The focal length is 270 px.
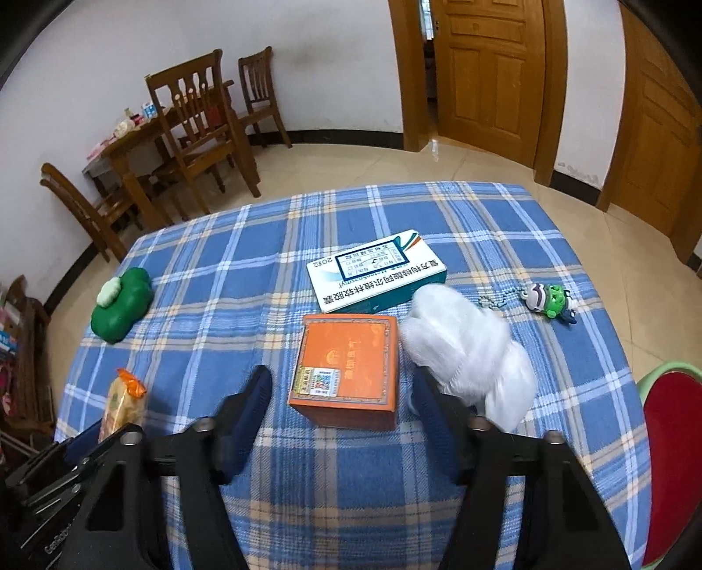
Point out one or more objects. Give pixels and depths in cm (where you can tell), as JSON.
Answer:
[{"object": "crumpled white bag", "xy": [465, 347], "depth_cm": 11.3}, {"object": "orange box", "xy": [347, 373], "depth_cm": 10.7}, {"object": "green toy keychain", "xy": [549, 303], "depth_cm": 14.7}, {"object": "red basin", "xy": [671, 461]}]

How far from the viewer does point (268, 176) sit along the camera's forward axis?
166.0 centimetres

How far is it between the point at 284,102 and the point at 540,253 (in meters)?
2.243

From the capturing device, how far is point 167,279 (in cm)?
25.0

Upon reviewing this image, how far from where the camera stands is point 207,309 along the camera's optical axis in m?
0.212

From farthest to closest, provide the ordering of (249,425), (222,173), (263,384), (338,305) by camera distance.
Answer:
(222,173) > (338,305) > (263,384) > (249,425)

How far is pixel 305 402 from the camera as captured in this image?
0.103 meters

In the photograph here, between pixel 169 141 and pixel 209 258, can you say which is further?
pixel 169 141

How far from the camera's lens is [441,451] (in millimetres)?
74

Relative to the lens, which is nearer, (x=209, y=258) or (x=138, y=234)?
(x=209, y=258)

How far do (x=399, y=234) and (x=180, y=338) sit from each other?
7.78 inches

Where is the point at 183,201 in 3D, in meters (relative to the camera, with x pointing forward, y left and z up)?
(1.748, 1.259, 0.768)

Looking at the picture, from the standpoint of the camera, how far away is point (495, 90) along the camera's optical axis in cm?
114.3

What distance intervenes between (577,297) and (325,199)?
0.871ft

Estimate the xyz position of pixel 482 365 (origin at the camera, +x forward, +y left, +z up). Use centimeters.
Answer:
(10.6, -6.1, -2.8)

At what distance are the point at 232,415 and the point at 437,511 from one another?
111mm

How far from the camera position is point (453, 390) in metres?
0.115

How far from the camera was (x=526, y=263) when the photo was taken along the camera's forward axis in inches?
7.40
